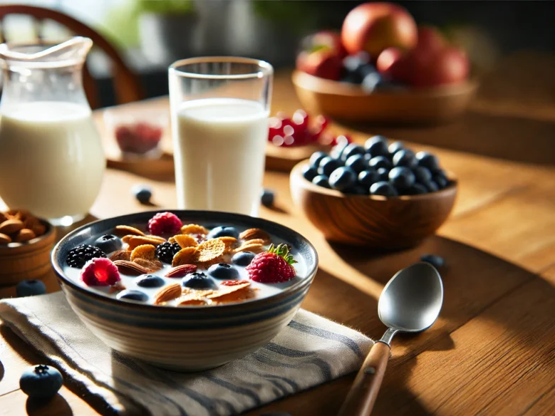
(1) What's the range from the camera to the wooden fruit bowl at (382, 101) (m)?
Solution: I'd say 1.250 meters.
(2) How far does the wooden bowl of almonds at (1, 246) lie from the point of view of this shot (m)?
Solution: I'd say 0.819 meters.
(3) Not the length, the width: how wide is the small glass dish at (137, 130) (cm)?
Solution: Approximately 6.3 centimeters.
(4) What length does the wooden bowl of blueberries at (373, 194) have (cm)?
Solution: Roughly 13.3 centimeters.
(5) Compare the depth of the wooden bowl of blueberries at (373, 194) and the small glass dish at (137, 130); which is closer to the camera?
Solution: The wooden bowl of blueberries, I think.
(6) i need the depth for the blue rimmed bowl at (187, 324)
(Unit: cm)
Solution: 66.6 centimeters, roughly.
